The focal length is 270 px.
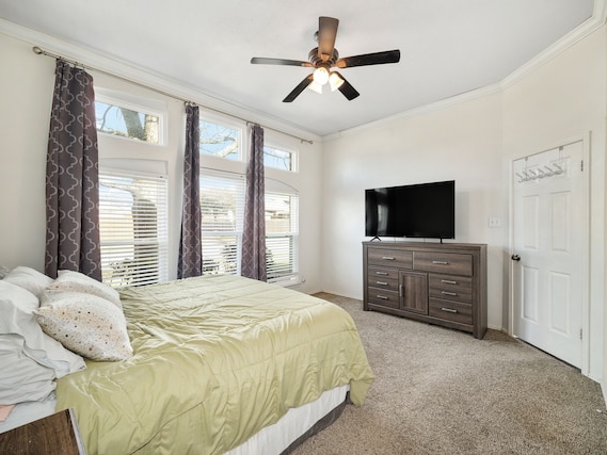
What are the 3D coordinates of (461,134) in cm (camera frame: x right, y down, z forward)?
(211, -124, 358)

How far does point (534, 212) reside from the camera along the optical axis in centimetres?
282

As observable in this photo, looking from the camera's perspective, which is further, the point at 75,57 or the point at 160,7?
the point at 75,57

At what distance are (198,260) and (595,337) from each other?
3909mm

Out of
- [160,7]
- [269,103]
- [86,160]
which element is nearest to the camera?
[160,7]

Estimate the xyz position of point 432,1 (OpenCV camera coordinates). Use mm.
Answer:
(981, -1716, 2043)

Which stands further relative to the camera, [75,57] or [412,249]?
[412,249]

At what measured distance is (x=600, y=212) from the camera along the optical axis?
2199 millimetres

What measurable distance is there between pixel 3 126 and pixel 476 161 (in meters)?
4.91

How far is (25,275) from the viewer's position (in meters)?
1.68

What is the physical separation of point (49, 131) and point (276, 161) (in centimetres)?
281

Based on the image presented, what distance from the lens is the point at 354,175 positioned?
15.6 feet

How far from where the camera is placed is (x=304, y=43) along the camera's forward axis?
254 cm

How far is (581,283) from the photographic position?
92.4 inches

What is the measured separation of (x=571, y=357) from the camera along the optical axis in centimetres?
241

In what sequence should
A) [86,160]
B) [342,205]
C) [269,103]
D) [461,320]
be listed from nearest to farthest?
[86,160]
[461,320]
[269,103]
[342,205]

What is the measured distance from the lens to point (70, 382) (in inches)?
41.6

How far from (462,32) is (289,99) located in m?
1.67

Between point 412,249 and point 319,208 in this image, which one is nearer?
point 412,249

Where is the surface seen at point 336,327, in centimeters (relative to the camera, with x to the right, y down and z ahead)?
(22, 66, 178)

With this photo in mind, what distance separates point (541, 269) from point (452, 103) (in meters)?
2.32

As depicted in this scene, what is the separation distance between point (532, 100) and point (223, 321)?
369cm

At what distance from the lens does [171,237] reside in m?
3.30
